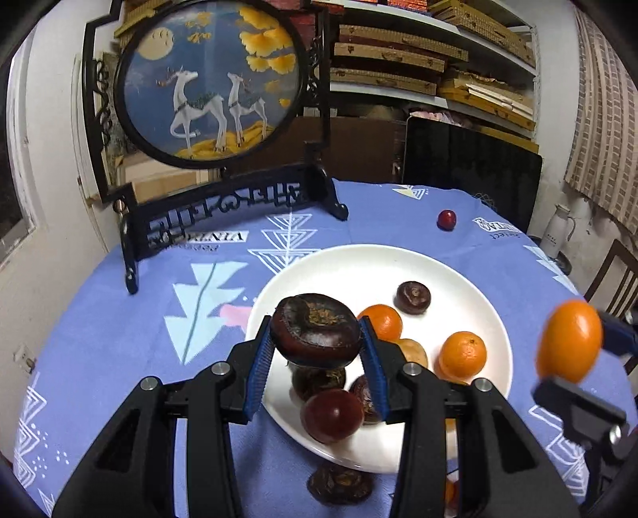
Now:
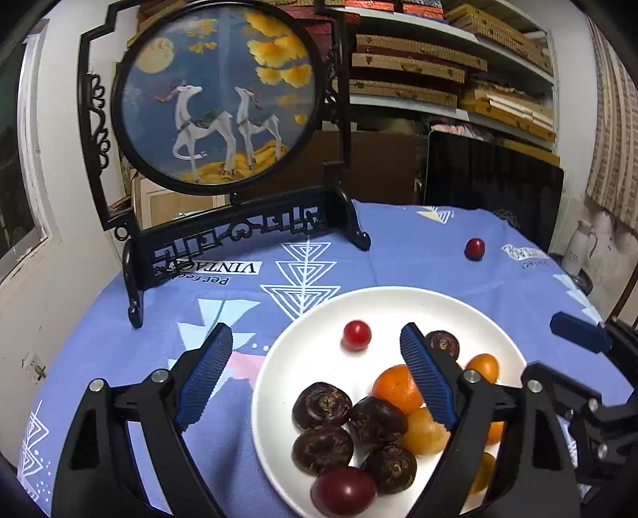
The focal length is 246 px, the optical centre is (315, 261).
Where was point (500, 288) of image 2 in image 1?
[470, 253]
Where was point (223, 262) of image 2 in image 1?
[213, 233]
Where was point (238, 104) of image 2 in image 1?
[230, 88]
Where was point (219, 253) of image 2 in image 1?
[209, 225]
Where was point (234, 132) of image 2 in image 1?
[226, 113]
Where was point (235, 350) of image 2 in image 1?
[228, 303]
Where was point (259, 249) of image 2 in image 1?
[246, 221]
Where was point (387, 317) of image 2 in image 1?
[364, 271]
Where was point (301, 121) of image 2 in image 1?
[285, 104]
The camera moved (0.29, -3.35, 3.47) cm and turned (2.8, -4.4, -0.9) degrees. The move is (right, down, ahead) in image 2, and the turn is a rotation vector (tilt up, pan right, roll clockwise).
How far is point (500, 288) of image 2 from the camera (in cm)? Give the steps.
Match in image 1: (470, 253)
Lens distortion: too large to triangulate
Depth: about 29.7 cm
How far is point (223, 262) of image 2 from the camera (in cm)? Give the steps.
Match in image 1: (213, 233)
Lens distortion: too large to triangulate
Depth: about 37.8 cm
